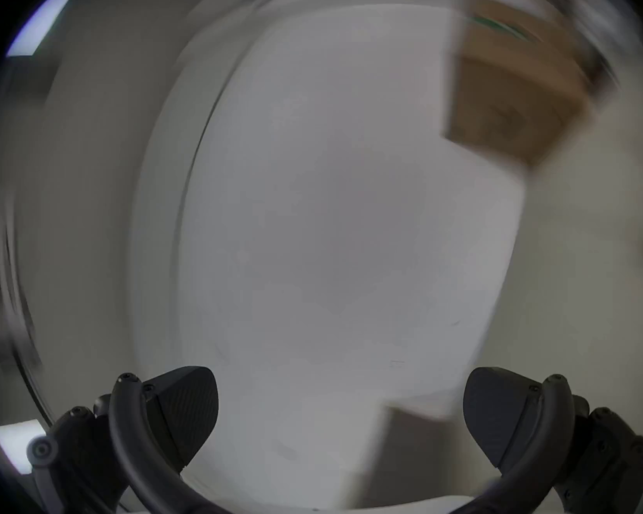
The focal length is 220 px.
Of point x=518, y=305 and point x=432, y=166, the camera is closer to point x=518, y=305.
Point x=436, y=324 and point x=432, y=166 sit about 32 in from each other.
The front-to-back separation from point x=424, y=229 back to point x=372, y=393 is 7 in.
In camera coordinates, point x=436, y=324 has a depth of 39 in.
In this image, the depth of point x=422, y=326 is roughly 40 in.
